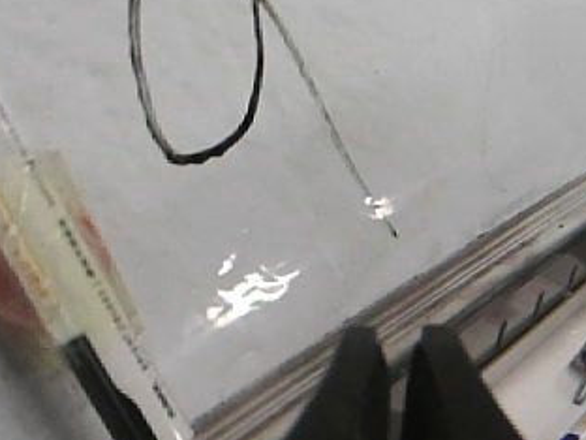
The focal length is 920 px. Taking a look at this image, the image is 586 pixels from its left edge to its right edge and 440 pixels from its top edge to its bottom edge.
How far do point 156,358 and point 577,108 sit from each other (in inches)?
9.14

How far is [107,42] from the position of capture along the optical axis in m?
0.25

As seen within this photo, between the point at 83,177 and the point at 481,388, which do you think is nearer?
the point at 481,388

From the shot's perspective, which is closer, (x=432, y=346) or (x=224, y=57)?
(x=432, y=346)

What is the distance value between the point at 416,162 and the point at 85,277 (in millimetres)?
140

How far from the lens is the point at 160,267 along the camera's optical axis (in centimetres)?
24.9

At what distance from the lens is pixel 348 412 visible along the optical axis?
9.3cm

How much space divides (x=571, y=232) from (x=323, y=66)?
0.436ft

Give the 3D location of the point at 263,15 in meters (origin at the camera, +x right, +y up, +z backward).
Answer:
(-0.009, 0.063, -0.286)

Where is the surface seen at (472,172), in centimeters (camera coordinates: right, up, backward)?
(6.5, 1.7, -33.2)

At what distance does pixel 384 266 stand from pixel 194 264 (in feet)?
0.22

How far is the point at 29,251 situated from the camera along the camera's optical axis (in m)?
0.21

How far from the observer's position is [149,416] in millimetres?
212

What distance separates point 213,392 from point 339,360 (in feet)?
0.49

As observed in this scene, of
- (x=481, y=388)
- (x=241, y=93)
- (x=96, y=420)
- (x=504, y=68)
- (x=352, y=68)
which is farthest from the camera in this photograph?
(x=504, y=68)

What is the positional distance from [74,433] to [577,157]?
243 millimetres

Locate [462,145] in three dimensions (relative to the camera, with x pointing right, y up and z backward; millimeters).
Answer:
(62, 27, -333)

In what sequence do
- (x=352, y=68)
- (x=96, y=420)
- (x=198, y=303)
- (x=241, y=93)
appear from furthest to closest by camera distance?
(x=352, y=68), (x=241, y=93), (x=198, y=303), (x=96, y=420)

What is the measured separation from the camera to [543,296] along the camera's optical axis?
55.6 centimetres

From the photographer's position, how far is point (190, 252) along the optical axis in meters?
0.25

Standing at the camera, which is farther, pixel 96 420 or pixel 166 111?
pixel 166 111

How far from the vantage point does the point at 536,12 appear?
15.26 inches

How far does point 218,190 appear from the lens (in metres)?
0.26
